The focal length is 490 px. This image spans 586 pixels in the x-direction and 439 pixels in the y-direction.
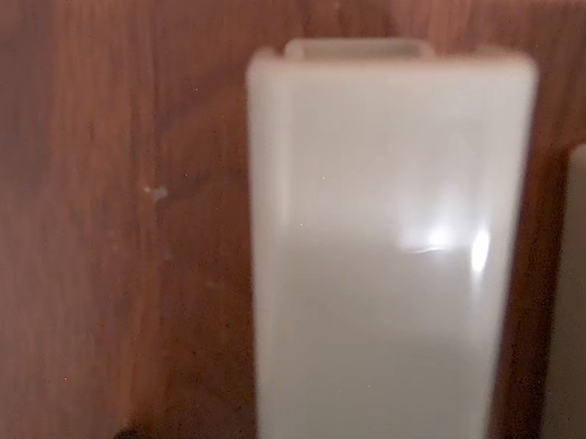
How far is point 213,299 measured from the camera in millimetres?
87

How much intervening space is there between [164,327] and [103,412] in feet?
0.066

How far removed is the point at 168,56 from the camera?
0.238 ft

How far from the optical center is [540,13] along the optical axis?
0.072 metres

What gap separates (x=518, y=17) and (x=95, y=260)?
77mm

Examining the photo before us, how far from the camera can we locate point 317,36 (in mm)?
72

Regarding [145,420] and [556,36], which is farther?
[145,420]

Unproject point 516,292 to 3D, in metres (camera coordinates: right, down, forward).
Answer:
(0.039, 0.011, 0.089)

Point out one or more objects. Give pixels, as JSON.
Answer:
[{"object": "outermost glossy beige plastic bar", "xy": [384, 279]}]

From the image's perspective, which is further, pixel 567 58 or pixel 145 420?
pixel 145 420

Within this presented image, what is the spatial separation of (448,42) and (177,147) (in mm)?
45

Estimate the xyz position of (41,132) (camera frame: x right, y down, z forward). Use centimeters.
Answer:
(-4.0, -1.3, 7.6)

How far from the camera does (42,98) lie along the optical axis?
7.4cm

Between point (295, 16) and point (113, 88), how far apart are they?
3.0 cm

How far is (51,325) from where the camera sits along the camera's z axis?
87 millimetres

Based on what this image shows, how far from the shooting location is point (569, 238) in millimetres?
83

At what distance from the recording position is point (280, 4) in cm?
7.0

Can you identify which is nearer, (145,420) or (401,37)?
(401,37)
